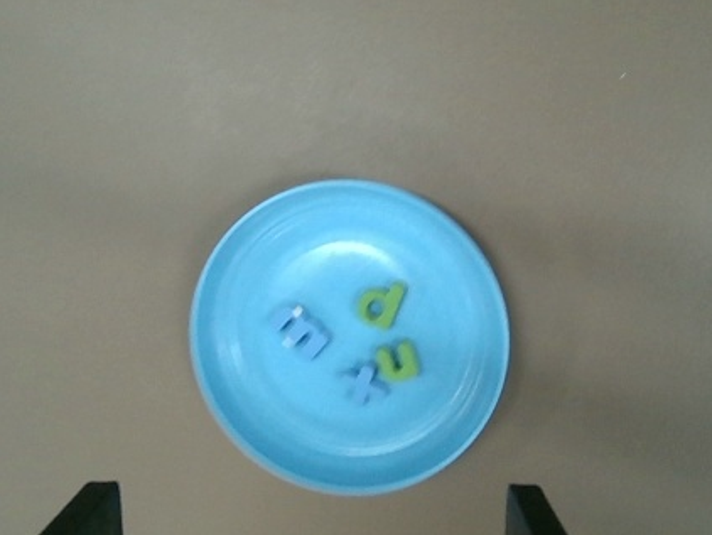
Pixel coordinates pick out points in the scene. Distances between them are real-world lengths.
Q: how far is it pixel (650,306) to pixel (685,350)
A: 1.4 in
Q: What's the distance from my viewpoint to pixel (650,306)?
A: 15.6 in
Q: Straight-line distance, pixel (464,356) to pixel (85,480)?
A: 11.5 in
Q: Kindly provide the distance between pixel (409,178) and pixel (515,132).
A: 2.7 in
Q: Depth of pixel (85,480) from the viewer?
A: 18.7 in
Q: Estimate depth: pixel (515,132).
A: 15.5 in
